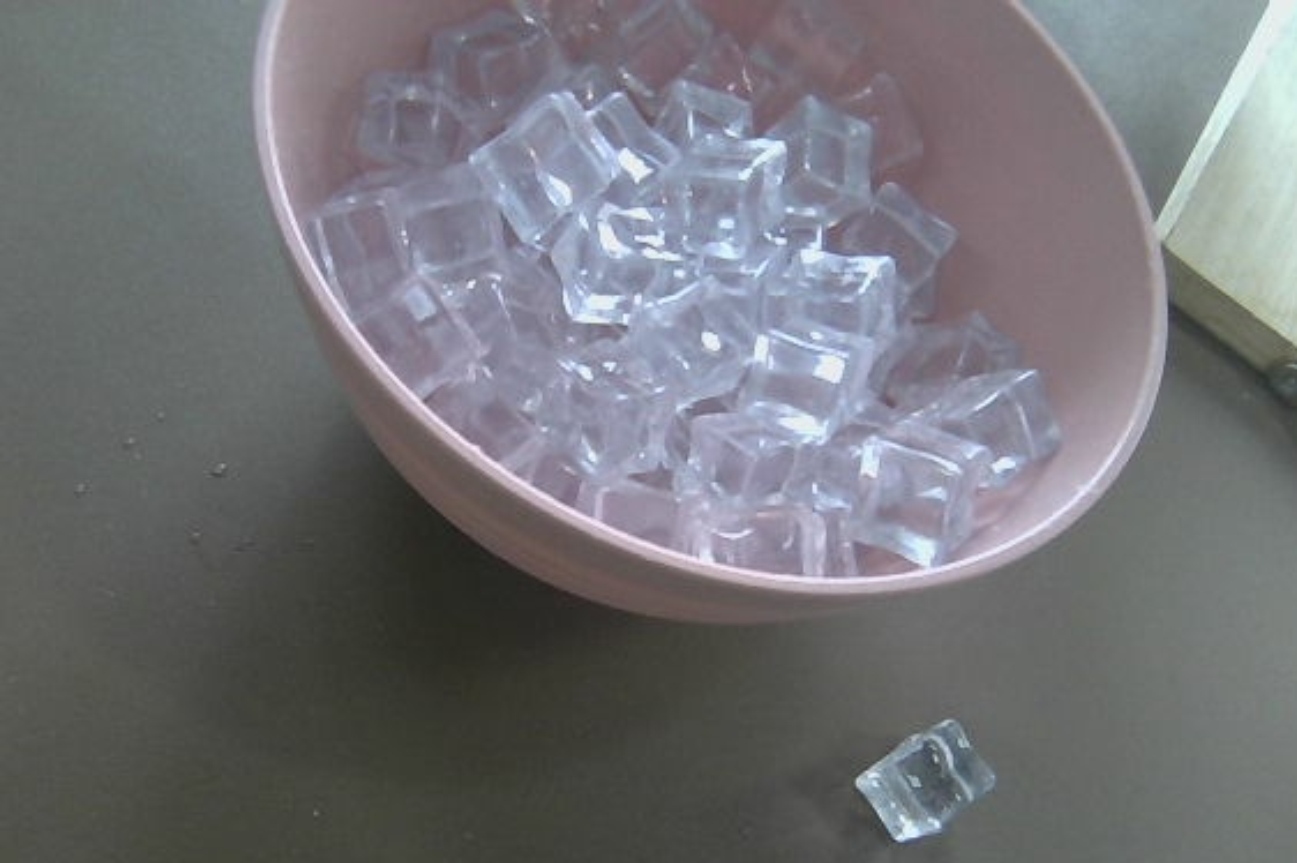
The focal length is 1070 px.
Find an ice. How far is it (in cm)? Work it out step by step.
Location: (931, 774)
Endpoints: (899, 743), (952, 819)
Apparent size = sqrt((952 - 899)^2 + (819 - 743)^2) = 93 px
Actual size ≈ 2.5 cm
Distance from the camera = focal length * actual size / apparent size = 1070 * 2.5 / 93 = 28.8 cm
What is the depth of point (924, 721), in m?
0.30
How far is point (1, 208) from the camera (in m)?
0.30
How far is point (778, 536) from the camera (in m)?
0.24
